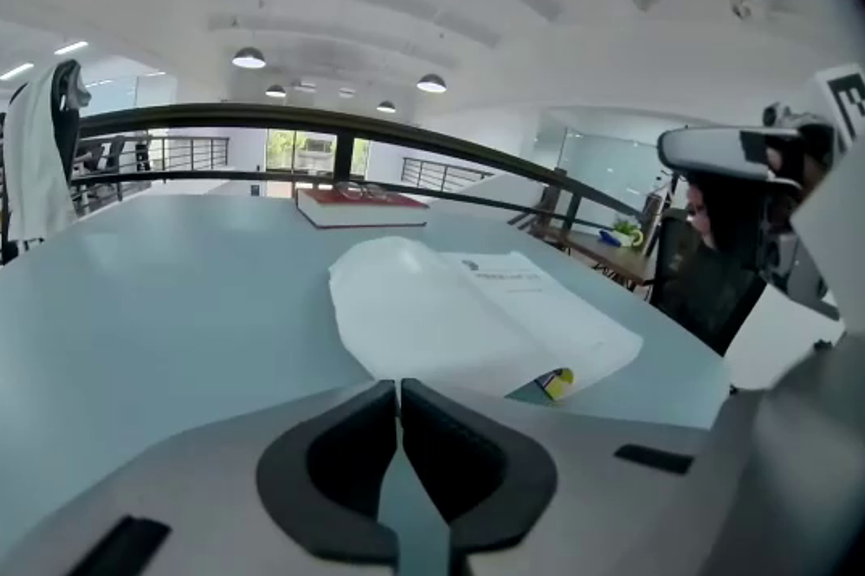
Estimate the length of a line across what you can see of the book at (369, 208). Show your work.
Actual size ≈ 31.2 cm
Opposite edges: (298, 208), (427, 208)
Size in pixels = 427 - 298 = 129 px
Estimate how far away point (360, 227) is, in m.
0.525
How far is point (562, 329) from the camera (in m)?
0.270
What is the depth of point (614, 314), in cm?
34.6
